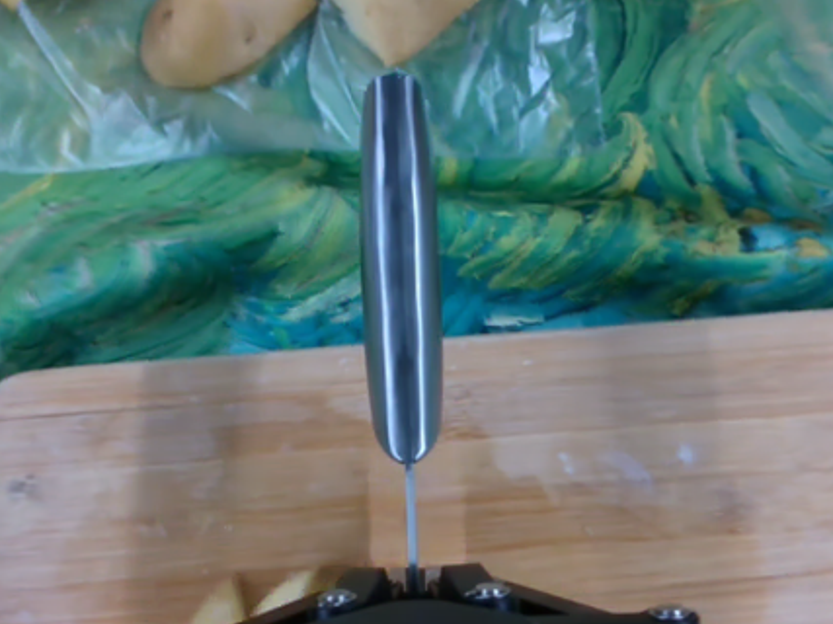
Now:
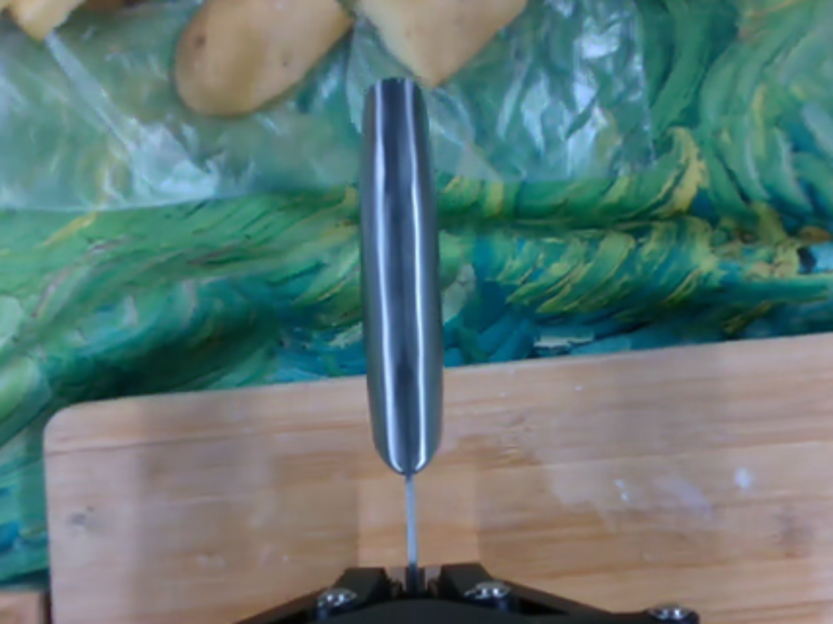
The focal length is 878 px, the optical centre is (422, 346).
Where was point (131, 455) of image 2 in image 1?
[76, 422]
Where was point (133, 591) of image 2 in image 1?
[72, 556]
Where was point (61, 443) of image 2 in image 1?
[7, 409]
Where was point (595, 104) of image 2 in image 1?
[549, 87]
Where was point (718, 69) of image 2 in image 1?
[668, 58]
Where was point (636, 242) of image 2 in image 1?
[584, 219]
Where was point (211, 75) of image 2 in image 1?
[176, 47]
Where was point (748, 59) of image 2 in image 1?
[697, 49]
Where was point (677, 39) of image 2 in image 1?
[634, 30]
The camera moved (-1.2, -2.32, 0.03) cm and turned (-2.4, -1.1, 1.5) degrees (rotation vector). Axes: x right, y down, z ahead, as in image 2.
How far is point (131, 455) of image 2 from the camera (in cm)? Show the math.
Match in image 1: (76, 422)
Lens distortion: small
Without the rotation = (76, 422) rotated by (2.4, 1.1, -1.5) degrees = (98, 393)
Parallax in y = 393 - 455 = -62 px
Pixels from centre = 393 - 346 = 47 px
Depth = (focal length * move down - pixels from centre * move ahead) / parallax = (878 * (-2.32) - 47 * 0.03) / (-62) = (-2036.96 - 1.41) / (-62) = -2038.37 / (-62) = 32.9 cm
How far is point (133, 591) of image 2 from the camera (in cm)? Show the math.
Match in image 1: (72, 556)
Lens distortion: small
Without the rotation = (72, 556) rotated by (2.4, 1.1, -1.5) degrees = (100, 525)
Parallax in y = 525 - 591 = -66 px
Pixels from centre = 525 - 346 = 179 px
Depth = (focal length * move down - pixels from centre * move ahead) / parallax = (878 * (-2.32) - 179 * 0.03) / (-66) = (-2036.96 - 5.37) / (-66) = -2042.33 / (-66) = 30.9 cm
